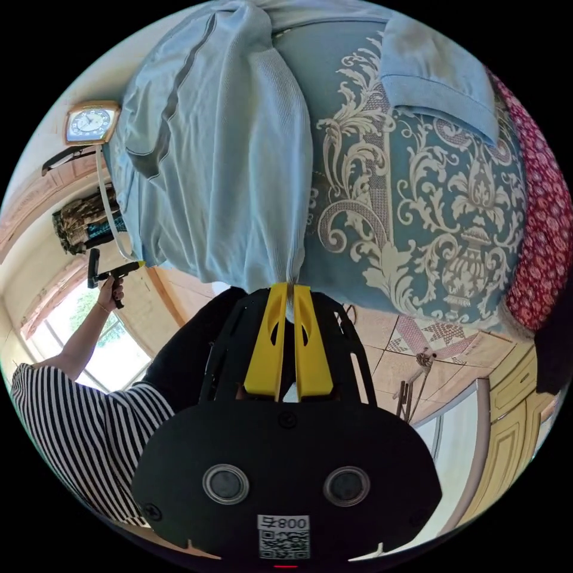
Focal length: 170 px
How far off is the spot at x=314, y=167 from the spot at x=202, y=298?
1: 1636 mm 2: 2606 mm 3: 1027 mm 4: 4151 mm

2

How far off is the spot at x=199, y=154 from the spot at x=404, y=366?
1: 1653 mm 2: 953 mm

1

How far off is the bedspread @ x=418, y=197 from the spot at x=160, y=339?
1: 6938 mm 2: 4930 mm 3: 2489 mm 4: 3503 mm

2

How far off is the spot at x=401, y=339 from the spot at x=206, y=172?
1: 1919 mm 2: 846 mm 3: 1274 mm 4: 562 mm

3

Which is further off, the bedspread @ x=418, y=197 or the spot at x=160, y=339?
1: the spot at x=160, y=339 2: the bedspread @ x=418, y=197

1

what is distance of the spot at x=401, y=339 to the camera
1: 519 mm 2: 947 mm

2

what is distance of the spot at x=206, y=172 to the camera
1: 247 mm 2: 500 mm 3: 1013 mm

1

